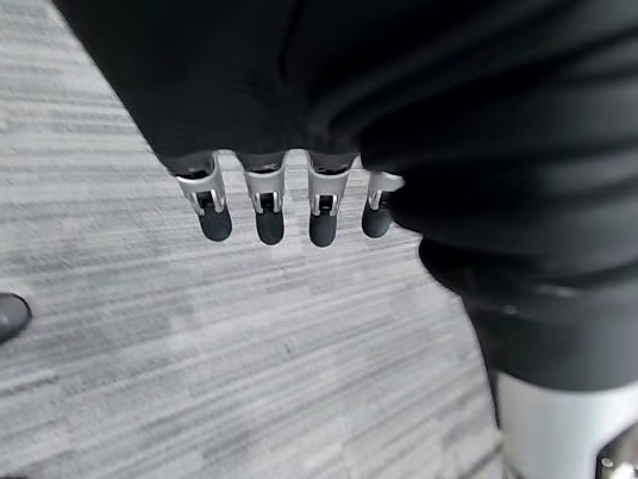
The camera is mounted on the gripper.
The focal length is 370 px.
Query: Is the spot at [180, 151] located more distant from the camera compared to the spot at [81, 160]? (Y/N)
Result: N
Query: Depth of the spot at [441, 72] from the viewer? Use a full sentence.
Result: The z-distance from the camera to the spot at [441, 72] is 54 mm.
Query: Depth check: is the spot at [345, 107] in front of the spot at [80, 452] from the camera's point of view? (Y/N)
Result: Y
